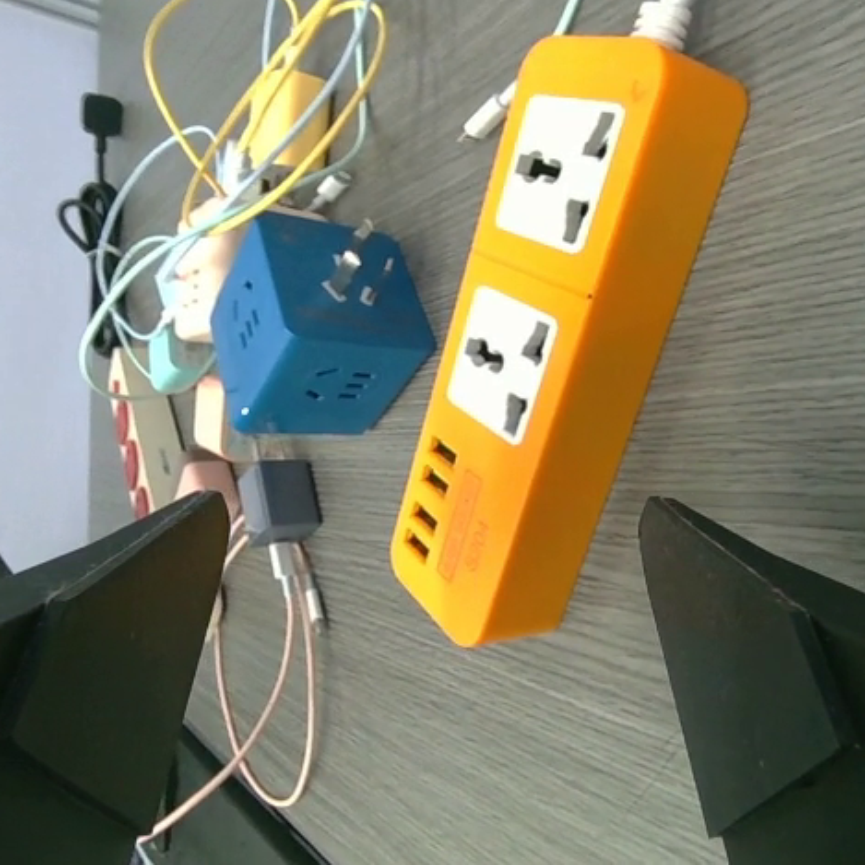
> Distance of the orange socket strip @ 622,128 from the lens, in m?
0.157 metres
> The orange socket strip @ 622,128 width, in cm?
5.6 centimetres
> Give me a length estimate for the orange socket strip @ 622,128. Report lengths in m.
0.155 metres
